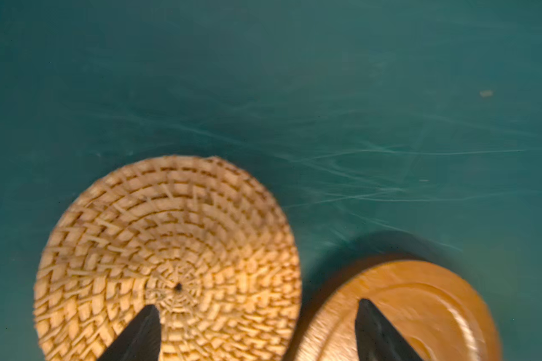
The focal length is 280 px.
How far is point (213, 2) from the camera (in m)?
0.124
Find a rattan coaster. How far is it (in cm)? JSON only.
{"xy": [175, 235], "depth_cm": 11.9}
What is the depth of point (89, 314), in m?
0.112
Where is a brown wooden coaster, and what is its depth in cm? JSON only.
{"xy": [430, 303], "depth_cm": 13.7}
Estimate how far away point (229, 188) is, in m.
0.123
